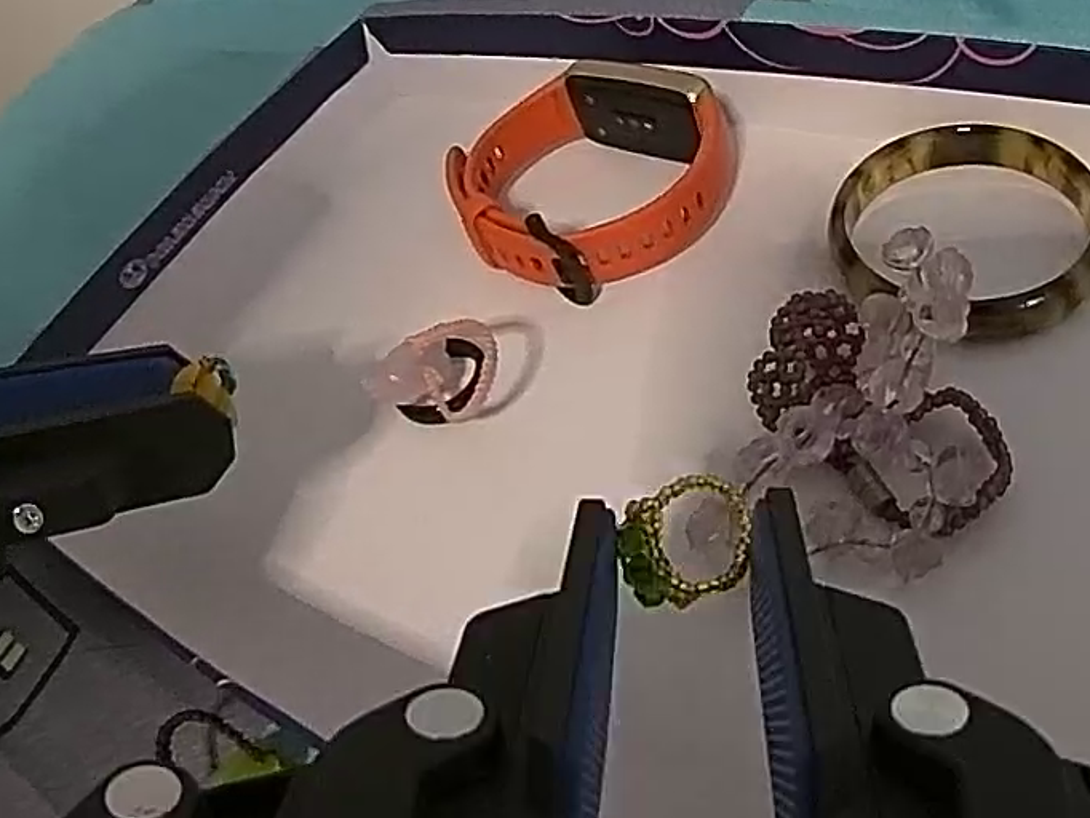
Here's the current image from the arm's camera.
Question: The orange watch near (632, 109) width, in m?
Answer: Probably around 0.067 m.

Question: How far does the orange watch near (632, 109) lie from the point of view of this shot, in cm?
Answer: It's roughly 24.6 cm from the lens.

